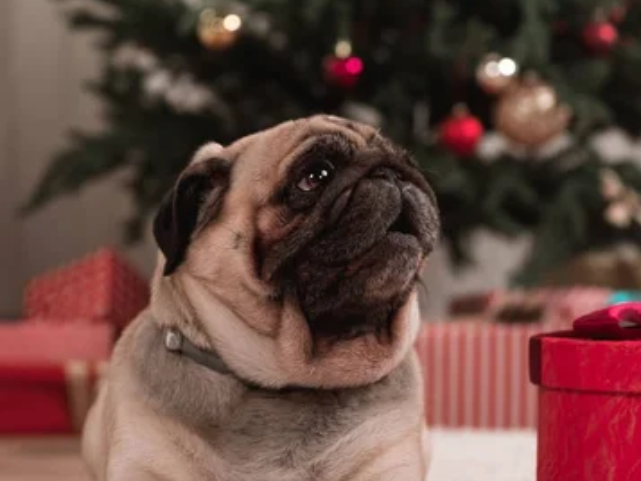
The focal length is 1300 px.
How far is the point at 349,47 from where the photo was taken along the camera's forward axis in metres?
3.43

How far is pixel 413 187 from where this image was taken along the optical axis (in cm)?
154

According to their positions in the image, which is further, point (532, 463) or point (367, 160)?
point (532, 463)

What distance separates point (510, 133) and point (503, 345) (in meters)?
0.58

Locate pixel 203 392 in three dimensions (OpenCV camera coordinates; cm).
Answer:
(-14, 18, 152)

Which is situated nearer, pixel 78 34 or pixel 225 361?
pixel 225 361

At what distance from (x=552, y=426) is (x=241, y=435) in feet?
1.30

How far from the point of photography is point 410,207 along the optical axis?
1.51m

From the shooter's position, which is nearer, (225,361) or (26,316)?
(225,361)

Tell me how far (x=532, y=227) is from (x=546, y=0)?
66 centimetres

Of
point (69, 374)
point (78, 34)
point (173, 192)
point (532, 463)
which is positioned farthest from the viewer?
point (78, 34)

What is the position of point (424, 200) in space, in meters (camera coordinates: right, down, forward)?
(0.12, -0.05, 1.54)

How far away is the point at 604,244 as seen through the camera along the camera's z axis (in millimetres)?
3801

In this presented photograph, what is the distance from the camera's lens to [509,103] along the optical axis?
3421 millimetres

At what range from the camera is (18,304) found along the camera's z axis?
4549 mm

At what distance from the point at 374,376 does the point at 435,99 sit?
2276 mm

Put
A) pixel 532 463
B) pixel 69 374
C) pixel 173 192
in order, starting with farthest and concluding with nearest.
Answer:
pixel 69 374 → pixel 532 463 → pixel 173 192

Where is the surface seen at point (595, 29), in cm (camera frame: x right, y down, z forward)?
(75, -58, 356)

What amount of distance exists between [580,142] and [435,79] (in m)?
0.48

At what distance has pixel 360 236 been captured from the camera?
1.46 m

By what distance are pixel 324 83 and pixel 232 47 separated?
0.28 metres

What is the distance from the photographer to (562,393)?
62.4 inches

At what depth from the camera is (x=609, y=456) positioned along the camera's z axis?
5.02ft
